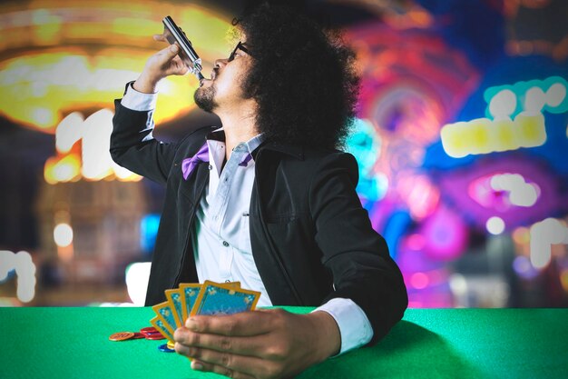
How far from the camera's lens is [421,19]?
154 inches

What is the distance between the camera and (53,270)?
401 centimetres

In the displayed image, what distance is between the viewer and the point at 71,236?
13.3 ft

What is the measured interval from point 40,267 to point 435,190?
2891mm

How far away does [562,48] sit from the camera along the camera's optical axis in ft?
12.6

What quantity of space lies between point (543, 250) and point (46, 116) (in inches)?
145

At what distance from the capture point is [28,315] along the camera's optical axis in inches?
45.8

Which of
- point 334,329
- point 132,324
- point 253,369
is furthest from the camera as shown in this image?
point 132,324

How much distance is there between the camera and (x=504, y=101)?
12.7ft

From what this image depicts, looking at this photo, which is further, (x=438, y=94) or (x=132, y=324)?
(x=438, y=94)

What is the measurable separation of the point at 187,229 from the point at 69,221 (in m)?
2.79

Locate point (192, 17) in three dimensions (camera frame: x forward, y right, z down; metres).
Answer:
(3.95, -0.65, -1.23)

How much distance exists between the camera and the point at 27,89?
161 inches

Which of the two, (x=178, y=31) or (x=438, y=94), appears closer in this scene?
(x=178, y=31)

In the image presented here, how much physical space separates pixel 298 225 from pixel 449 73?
2.87 metres

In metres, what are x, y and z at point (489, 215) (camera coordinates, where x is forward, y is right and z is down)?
(3.85, 1.43, 0.18)

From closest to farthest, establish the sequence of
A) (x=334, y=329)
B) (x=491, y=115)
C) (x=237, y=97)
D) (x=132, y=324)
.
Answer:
1. (x=334, y=329)
2. (x=132, y=324)
3. (x=237, y=97)
4. (x=491, y=115)

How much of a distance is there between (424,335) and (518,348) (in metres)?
0.15

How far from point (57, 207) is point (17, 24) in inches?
54.4

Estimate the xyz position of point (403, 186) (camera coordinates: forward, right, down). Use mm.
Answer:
(3863, 837, -19)

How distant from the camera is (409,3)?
3926 mm

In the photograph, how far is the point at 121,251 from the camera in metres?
3.98
